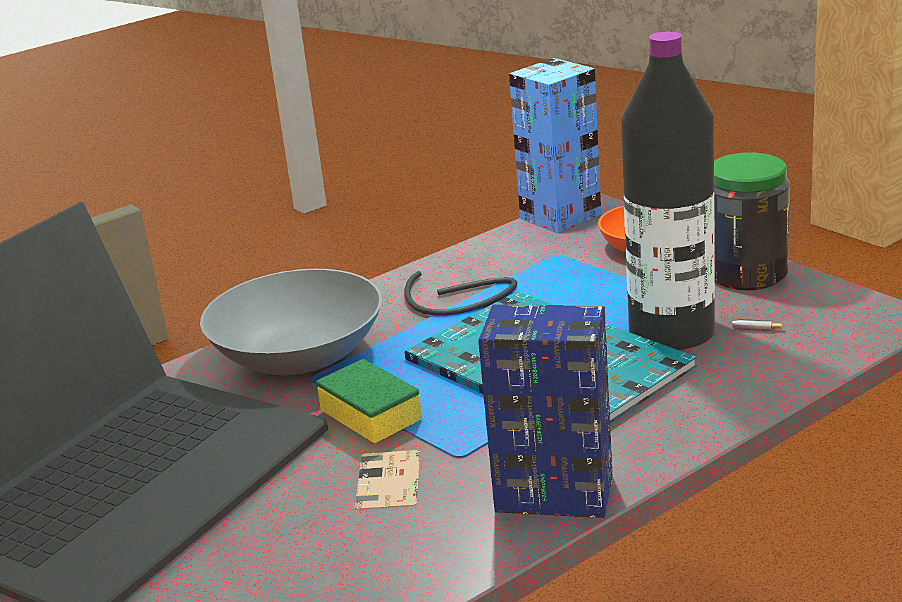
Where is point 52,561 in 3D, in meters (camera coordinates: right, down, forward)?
(-0.331, 0.216, 1.125)

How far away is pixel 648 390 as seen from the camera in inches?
50.68

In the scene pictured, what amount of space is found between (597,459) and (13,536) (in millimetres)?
503

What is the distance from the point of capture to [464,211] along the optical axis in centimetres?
368.0

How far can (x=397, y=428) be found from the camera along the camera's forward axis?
1.269m

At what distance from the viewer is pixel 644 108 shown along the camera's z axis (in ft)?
4.164

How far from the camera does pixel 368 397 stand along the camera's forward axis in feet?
4.160

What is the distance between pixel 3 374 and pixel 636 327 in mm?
617

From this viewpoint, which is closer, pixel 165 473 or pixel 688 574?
pixel 165 473

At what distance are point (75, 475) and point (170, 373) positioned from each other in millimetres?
208

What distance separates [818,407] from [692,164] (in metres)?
0.256

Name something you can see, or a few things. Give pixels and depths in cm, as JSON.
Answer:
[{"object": "laptop", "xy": [109, 429], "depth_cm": 130.5}, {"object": "bowl", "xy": [292, 319], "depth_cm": 147.7}]

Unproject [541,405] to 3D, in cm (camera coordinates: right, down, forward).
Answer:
(7.3, 8.4, 108.9)

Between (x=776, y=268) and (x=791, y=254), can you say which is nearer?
(x=776, y=268)

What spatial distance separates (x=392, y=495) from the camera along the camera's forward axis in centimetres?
118.4

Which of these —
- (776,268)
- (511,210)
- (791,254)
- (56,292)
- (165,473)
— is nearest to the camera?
(165,473)

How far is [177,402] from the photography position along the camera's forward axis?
1339 mm

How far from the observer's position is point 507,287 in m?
1.525
